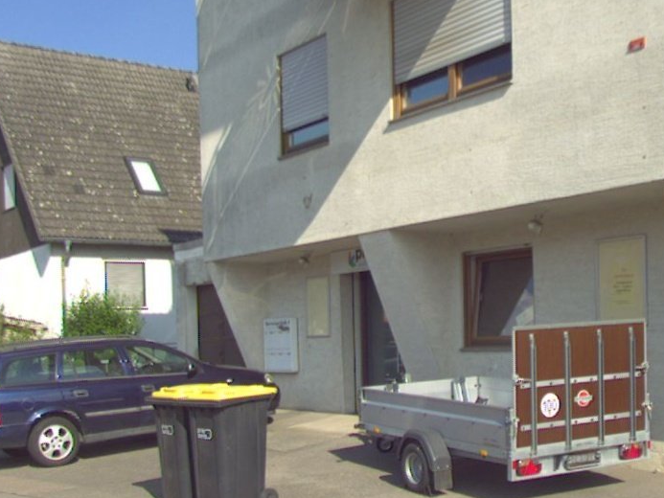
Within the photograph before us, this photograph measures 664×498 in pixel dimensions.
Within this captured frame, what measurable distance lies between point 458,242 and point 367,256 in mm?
1115

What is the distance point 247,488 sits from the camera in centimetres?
795

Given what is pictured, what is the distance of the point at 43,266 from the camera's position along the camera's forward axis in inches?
957

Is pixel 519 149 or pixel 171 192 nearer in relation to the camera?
pixel 519 149

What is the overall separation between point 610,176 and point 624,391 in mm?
1851

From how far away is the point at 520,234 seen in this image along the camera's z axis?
10.8m

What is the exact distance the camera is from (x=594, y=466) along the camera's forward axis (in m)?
8.10

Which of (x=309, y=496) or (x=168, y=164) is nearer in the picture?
(x=309, y=496)

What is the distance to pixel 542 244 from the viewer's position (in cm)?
1052

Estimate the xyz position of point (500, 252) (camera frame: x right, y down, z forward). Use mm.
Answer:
(1985, 48, 11200)

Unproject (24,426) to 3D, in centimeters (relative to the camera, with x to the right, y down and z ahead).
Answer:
(-365, 205, 1128)

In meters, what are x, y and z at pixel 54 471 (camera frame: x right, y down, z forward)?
(-3.33, 2.60, 11.34)

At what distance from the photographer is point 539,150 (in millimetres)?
9252

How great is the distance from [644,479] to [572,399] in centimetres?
162

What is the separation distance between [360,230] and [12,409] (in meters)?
4.61

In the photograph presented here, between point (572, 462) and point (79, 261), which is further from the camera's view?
point (79, 261)

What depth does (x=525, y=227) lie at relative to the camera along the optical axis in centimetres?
1076

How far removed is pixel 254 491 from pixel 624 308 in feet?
13.7

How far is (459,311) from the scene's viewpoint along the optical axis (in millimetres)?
11615

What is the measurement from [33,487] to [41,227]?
14471mm

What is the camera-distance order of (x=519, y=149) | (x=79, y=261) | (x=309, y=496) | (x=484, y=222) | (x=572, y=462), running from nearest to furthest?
(x=572, y=462)
(x=309, y=496)
(x=519, y=149)
(x=484, y=222)
(x=79, y=261)

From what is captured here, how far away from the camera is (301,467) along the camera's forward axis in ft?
33.6

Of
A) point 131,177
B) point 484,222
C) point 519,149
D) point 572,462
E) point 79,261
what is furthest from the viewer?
point 131,177
